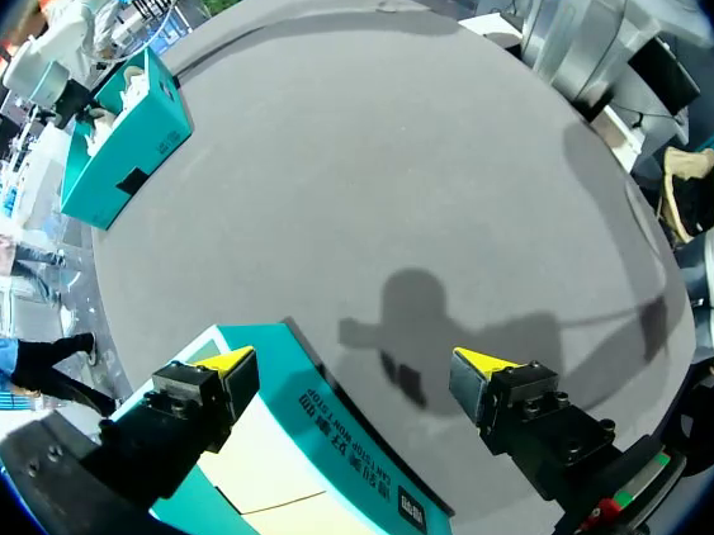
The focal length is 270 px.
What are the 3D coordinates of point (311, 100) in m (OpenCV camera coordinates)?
(-0.076, -0.268, 0.369)

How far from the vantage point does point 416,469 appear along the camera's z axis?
0.263 m

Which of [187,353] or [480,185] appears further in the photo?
[480,185]

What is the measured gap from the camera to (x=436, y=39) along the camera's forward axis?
36.9cm

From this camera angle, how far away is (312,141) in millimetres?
354

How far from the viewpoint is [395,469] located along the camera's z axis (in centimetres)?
25.3

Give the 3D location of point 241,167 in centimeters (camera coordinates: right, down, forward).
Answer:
(-17.7, -14.9, 36.2)

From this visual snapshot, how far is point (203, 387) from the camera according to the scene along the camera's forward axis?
0.065 metres

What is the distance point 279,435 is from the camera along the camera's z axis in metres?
0.160

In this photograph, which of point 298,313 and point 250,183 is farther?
point 250,183

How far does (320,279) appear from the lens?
319 millimetres

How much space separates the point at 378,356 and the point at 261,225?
0.734 ft

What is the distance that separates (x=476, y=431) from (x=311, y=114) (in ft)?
1.641

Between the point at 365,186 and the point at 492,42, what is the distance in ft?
1.492

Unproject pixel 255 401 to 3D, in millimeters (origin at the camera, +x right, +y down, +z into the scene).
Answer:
(-74, 97, 168)

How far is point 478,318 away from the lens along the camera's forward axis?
28.7 centimetres

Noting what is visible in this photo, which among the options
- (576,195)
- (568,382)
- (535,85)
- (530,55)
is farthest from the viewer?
(530,55)

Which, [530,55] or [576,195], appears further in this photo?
[530,55]

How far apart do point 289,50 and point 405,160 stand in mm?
377

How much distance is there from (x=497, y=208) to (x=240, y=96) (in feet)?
1.573

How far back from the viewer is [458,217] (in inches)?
12.19

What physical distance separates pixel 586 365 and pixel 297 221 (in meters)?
0.449

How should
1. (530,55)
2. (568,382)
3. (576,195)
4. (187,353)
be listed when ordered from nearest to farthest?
(187,353)
(568,382)
(576,195)
(530,55)
